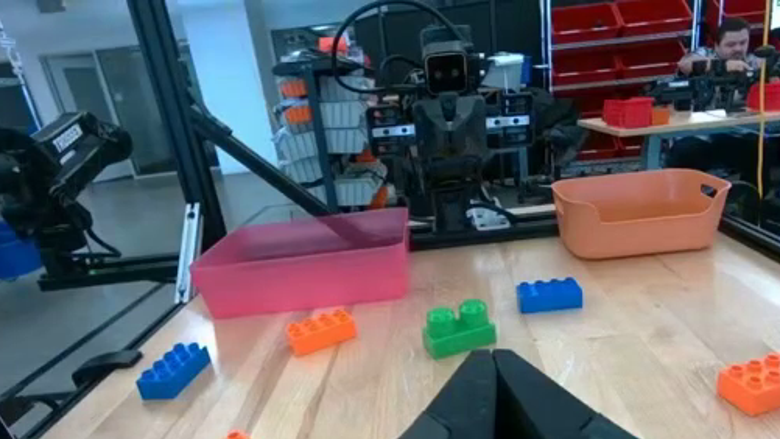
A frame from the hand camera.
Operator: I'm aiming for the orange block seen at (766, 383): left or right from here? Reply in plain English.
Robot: For the orange block seen at (766, 383), it's right.
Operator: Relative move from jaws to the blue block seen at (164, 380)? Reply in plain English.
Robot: It needs 0.248m to the left, 0.173m down and 0.274m forward.
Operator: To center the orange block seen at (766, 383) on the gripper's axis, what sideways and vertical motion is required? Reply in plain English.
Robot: To line the gripper up with the orange block seen at (766, 383) in its own frame, it should move 0.207m to the right and 0.126m down.
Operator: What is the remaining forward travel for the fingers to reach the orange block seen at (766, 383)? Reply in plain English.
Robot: Around 0.195m forward.
